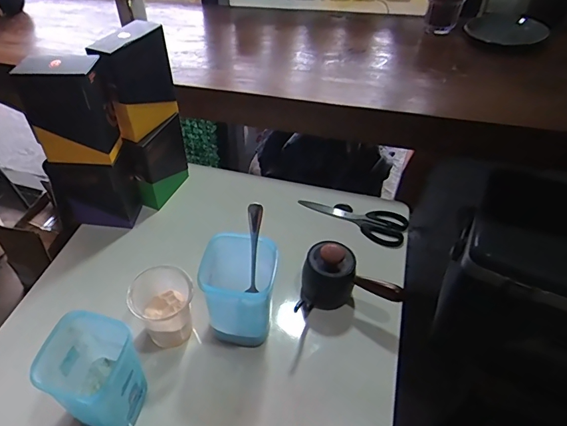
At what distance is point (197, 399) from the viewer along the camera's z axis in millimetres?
543

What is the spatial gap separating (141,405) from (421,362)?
0.793m

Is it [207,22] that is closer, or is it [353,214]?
[353,214]

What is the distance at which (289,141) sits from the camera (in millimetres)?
1046

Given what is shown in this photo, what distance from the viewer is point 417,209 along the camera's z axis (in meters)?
1.333

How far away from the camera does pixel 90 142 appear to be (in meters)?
0.606

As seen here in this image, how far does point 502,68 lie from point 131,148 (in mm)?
681

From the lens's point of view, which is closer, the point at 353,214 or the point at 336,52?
the point at 353,214

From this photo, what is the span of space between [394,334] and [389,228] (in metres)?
0.195

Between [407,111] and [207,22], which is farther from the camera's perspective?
[207,22]

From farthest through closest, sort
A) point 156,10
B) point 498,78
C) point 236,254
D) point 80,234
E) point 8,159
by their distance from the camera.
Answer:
point 8,159 → point 156,10 → point 498,78 → point 80,234 → point 236,254

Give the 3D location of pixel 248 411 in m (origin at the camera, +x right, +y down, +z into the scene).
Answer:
(-0.049, 0.260, 0.555)

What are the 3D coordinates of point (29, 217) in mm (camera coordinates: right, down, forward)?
(-1059, 22, 1591)

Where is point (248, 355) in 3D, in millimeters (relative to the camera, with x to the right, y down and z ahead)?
(-53, 200, 595)

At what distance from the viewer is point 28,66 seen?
1.728 ft

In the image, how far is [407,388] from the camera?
1.165 meters

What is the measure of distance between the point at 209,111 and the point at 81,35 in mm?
431

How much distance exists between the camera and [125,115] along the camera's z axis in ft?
2.106

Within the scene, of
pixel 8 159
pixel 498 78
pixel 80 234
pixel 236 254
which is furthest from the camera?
pixel 8 159

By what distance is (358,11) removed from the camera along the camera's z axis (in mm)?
1055

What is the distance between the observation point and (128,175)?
701mm

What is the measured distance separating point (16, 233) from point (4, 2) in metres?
0.764

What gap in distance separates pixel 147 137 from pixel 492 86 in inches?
24.08
